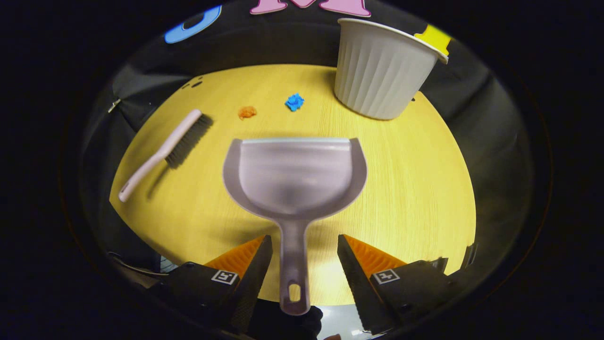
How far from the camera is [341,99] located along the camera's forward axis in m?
0.29

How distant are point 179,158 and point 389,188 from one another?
16.38 inches

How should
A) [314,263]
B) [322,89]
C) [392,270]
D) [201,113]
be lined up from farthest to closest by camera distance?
[322,89] > [201,113] > [314,263] > [392,270]

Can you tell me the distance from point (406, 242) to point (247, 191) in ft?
0.85

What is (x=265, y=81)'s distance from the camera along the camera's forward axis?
1.197ft

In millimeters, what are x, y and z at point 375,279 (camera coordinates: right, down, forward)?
(43, 71, 60)

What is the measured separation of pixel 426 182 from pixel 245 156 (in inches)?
12.82

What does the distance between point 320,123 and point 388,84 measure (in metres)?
0.15

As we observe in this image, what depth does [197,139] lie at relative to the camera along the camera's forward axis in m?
0.27

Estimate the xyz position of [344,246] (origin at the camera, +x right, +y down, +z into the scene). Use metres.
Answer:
(0.038, 0.075, 0.119)

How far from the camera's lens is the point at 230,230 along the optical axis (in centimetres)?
18.6

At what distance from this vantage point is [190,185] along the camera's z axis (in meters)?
0.22

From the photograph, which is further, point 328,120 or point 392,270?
point 328,120

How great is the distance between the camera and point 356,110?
0.905ft

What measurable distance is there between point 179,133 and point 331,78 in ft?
1.39

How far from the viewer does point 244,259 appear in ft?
0.31

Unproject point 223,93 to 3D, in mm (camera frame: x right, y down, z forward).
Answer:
(-242, -275, 351)

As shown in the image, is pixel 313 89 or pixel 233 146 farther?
pixel 313 89

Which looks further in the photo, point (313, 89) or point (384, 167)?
point (313, 89)

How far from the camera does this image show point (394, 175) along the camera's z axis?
0.22 metres

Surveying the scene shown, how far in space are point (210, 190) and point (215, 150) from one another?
8.8 centimetres

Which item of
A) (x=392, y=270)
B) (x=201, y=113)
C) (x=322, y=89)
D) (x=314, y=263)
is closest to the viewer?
(x=392, y=270)

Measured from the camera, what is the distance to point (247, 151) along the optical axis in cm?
23.0
